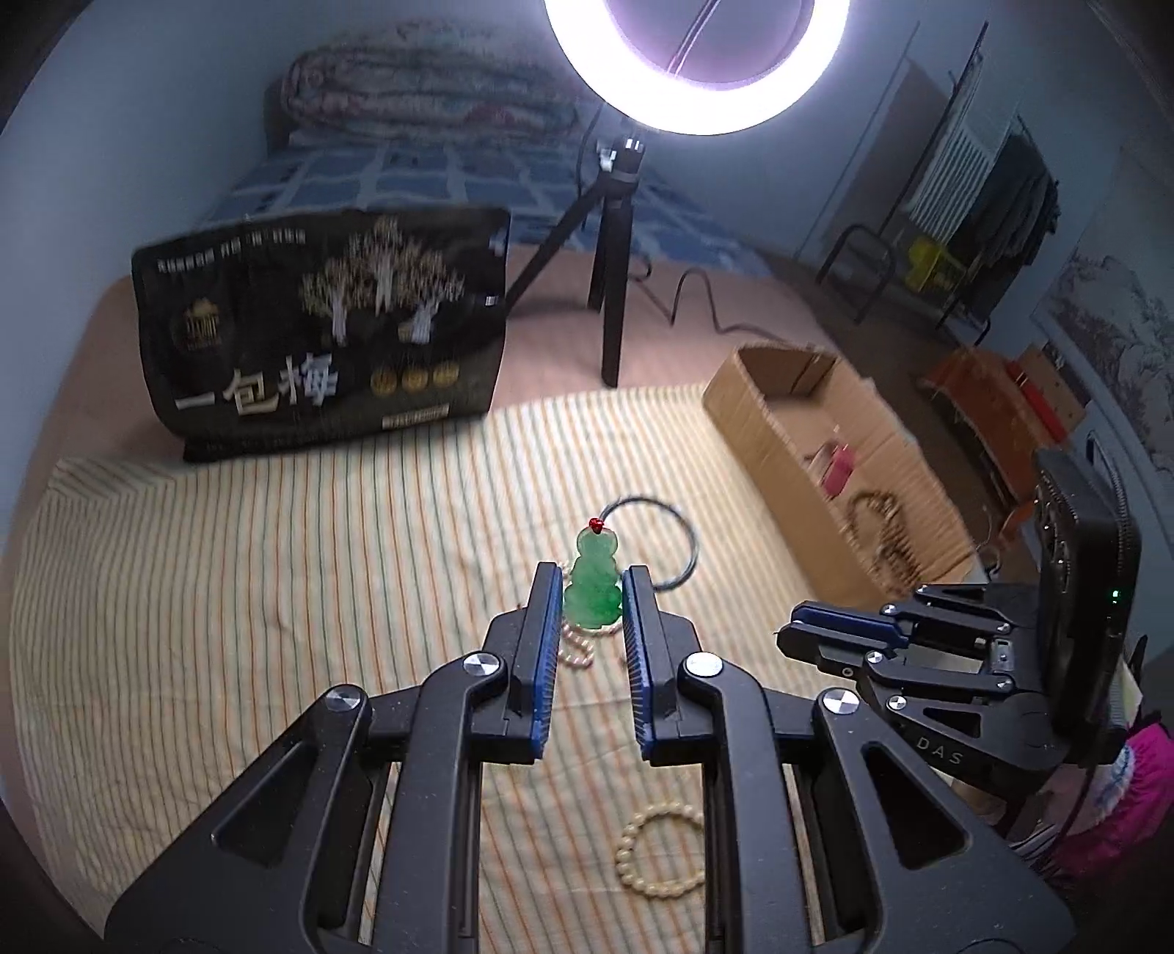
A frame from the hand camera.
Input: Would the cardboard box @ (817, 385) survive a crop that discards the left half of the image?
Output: yes
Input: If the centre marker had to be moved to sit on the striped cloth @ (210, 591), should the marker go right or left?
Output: left
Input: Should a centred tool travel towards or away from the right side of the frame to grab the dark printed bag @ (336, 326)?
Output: away from
